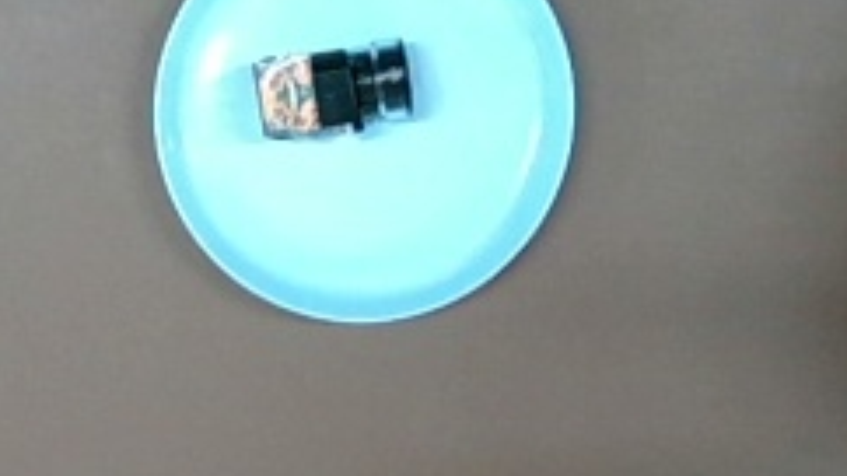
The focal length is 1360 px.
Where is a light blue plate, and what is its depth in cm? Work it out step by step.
Pixel: (383, 222)
Endpoints: (155, 108), (572, 108)
Apparent size = 572 - 155 = 417 px
Real size: about 18.5 cm
Depth = focal length * real size / apparent size = 1360 * 18.5 / 417 = 60.3 cm
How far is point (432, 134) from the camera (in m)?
0.613
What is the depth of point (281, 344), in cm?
64.0
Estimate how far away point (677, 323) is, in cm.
63.0
